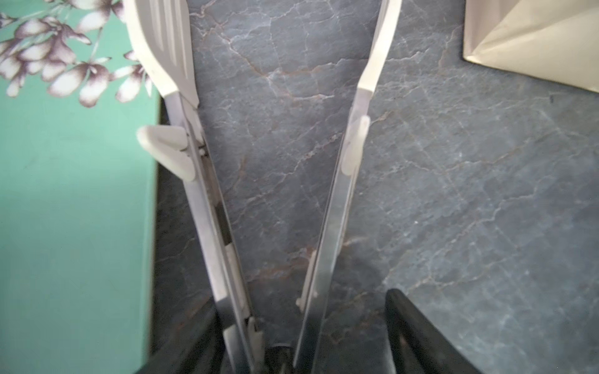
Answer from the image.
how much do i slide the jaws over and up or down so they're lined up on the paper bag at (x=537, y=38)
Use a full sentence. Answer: Along its own axes, the gripper should go toward the paper bag at (x=537, y=38) by 4.9 inches right and 4.0 inches up.
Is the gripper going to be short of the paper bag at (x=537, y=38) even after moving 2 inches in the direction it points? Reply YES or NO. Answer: YES
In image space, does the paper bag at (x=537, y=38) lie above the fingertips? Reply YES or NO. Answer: YES.
